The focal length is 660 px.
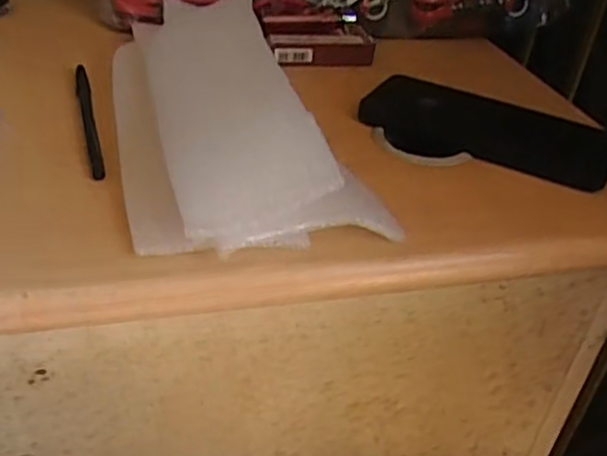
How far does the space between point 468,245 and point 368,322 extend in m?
0.08

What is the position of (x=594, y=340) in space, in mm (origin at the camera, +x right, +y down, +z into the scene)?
(197, 76, 450)

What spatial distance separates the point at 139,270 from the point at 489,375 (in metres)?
0.26

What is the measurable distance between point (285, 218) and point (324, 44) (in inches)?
10.81

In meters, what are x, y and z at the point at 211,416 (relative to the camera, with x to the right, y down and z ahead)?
(-0.057, 0.116, 0.409)

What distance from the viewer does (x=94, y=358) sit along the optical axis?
1.147ft

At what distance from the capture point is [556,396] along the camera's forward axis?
481 millimetres

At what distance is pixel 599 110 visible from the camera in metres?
0.75

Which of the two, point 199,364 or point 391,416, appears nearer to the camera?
point 199,364

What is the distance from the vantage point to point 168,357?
0.36 metres

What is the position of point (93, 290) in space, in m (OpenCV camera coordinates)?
(-0.095, 0.028, 0.300)

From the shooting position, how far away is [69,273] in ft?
1.00

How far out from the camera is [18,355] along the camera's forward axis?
333 mm

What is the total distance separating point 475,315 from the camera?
40.9cm

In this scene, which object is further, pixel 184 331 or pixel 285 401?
pixel 285 401

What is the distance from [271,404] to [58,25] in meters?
0.36

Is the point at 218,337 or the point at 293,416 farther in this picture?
the point at 293,416

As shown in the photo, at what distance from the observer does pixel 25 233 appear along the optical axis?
13.00 inches

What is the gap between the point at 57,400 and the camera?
366 millimetres

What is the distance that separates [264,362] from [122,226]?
0.12 meters

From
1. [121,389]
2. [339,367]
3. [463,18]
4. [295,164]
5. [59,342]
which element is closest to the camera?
[295,164]

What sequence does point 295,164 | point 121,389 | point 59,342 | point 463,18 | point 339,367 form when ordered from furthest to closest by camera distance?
point 463,18 → point 339,367 → point 121,389 → point 59,342 → point 295,164

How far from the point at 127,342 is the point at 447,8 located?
0.41 m
